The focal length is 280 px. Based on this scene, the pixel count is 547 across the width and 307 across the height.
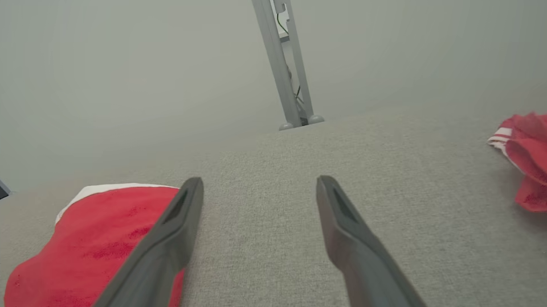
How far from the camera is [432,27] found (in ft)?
1.846

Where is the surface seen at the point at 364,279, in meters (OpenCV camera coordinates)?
(0.021, 0.030, 0.069)

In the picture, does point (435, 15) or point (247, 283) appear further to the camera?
point (435, 15)

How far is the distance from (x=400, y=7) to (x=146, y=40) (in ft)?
1.778

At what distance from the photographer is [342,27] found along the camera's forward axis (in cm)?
57.6

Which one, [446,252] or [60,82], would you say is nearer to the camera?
[446,252]

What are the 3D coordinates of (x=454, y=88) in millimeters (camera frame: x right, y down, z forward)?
(398, -142, 627)

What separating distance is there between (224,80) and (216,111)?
3.34 inches

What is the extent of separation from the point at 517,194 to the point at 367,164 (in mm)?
118

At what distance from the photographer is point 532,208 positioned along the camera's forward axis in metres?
0.183

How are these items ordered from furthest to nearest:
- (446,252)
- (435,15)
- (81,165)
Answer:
(81,165), (435,15), (446,252)

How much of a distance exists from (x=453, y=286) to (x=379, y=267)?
142 millimetres

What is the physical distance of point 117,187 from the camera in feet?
0.934

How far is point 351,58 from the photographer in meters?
0.611

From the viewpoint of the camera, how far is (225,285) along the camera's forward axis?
8.52 inches

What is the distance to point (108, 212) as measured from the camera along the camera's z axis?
249 millimetres

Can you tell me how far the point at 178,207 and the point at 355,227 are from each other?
56mm

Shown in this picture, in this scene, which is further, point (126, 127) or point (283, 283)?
point (126, 127)

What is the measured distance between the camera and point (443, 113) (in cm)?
34.1

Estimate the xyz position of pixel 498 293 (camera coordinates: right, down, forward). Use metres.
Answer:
(0.126, 0.078, 0.164)

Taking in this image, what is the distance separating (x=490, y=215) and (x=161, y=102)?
0.674 metres

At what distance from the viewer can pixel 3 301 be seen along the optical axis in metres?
0.277

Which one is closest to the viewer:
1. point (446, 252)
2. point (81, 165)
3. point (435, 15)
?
point (446, 252)
